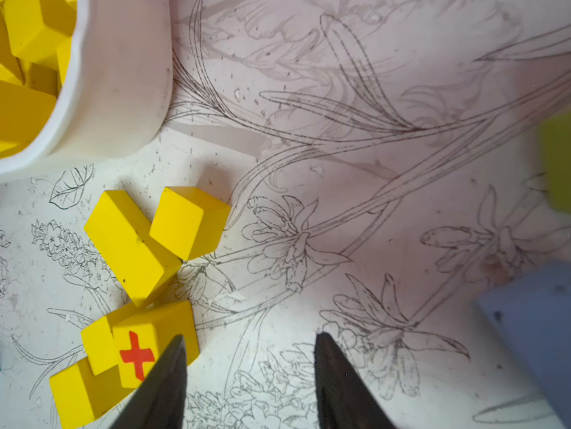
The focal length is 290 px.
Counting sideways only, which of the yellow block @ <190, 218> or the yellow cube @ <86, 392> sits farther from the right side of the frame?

the yellow cube

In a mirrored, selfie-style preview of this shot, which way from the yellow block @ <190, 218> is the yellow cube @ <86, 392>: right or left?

right

